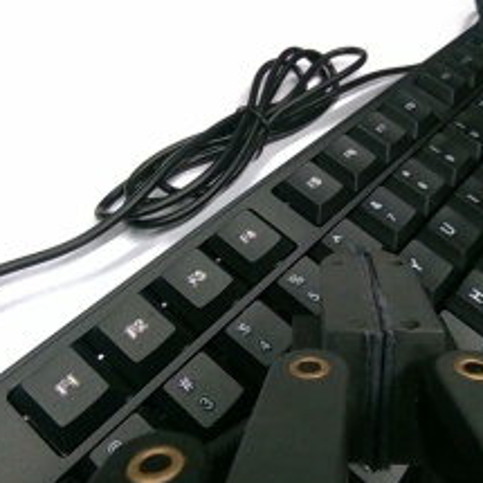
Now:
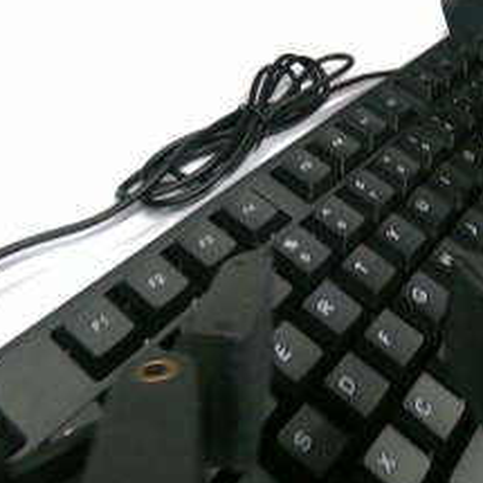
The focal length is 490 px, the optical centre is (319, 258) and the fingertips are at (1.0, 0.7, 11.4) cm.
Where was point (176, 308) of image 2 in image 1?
[157, 362]
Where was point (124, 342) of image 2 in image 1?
[96, 406]
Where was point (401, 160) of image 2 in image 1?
[422, 174]
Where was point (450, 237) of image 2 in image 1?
[480, 267]
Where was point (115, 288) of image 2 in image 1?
[86, 337]
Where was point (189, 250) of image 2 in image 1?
[177, 288]
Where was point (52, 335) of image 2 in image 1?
[9, 398]
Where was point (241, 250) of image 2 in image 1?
[238, 287]
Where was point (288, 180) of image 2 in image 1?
[294, 199]
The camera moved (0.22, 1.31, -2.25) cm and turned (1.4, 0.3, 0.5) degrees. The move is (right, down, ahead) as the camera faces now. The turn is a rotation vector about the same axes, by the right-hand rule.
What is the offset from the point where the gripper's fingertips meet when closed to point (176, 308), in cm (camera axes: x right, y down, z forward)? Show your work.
Same point in image 1: (157, 362)
Lens distortion: small
Corrected for the turn = (157, 362) rotated by (-1.4, -0.3, -0.5) degrees = (154, 376)
Shift in y = 376 - 308 = 68 px
Pixels from centre = 376 - 258 = 118 px
Depth = (focal length * move down - pixels from centre * move ahead) / shift = (490 * 1.31 - 118 * (-2.25)) / 68 = (641.9 - (-265.5)) / 68 = 907.4 / 68 = 13.3 cm
Right of the camera = (x - centre x) * depth / focal length = (176 - 319) * 13.3 / 490 = -3.9 cm
Down from the camera = (y - centre y) * depth / focal length = (308 - 258) * 13.3 / 490 = 1.4 cm
Offset = (right, down, depth) - fingertips = (-3.9, 1.4, 13.3) - (1.0, 0.7, 11.4) = (-4.9, 0.7, 1.9) cm
Would closing now pinch that exact spot? no
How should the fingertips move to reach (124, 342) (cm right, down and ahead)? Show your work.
Same point in image 1: (96, 406)
Lens distortion: small
Corrected for the turn = (96, 406) rotated by (-1.4, -0.3, -0.5) degrees = (93, 422)
Shift in y = 422 - 342 = 80 px
Pixels from centre = 422 - 258 = 164 px
Depth = (focal length * move down - pixels from centre * move ahead) / shift = (490 * 1.31 - 164 * (-2.25)) / 80 = (641.9 - (-369)) / 80 = 1010.9 / 80 = 12.6 cm
Right of the camera = (x - centre x) * depth / focal length = (124 - 319) * 12.6 / 490 = -5.0 cm
Down from the camera = (y - centre y) * depth / focal length = (342 - 258) * 12.6 / 490 = 2.2 cm
Offset = (right, down, depth) - fingertips = (-5.0, 2.2, 12.6) - (1.0, 0.7, 11.4) = (-6.0, 1.5, 1.2) cm
Would closing now pinch that exact spot? no
